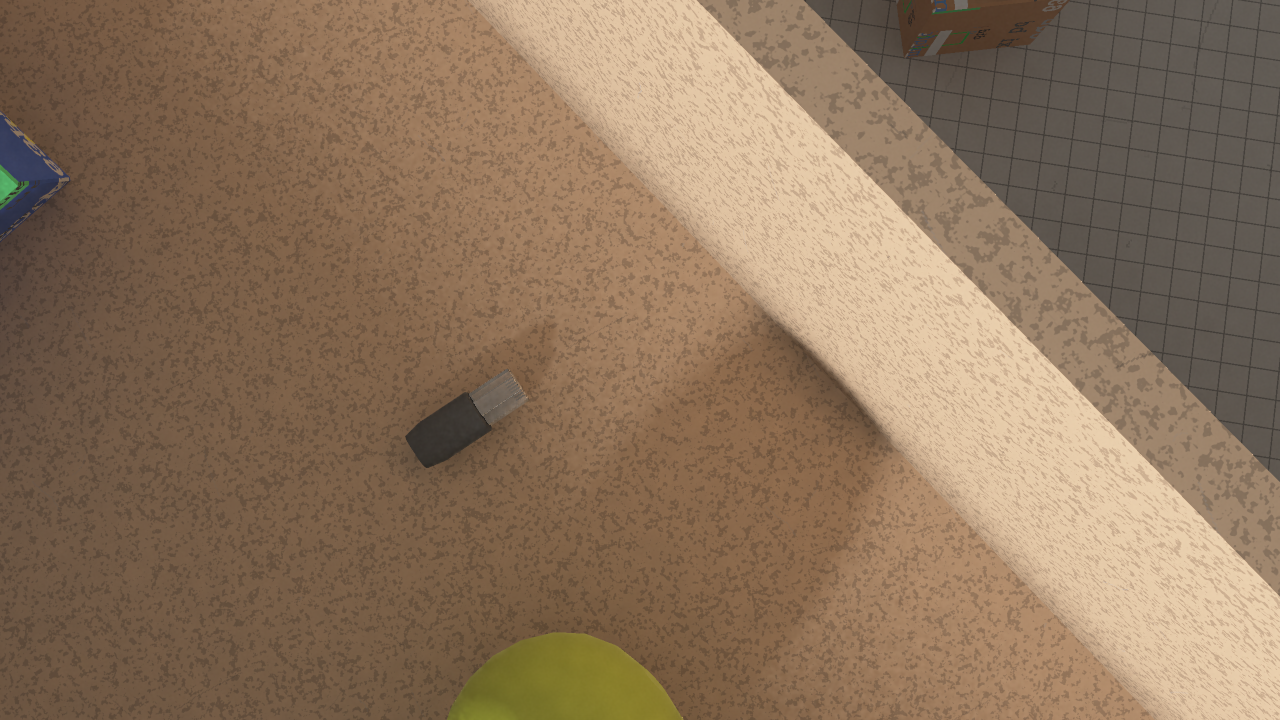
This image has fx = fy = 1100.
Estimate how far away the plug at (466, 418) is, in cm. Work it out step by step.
True size ≈ 3.9 cm
Edges: (415, 452), (518, 384)
Size in pixels = √((518 − 415)² + (452 − 384)²) = 123 px
Depth = focal length × true size / size in pixels = 1100 × 3.9 / 123 = 34.9 cm
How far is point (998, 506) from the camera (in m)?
0.298
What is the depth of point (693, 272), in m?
0.359
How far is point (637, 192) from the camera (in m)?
0.362
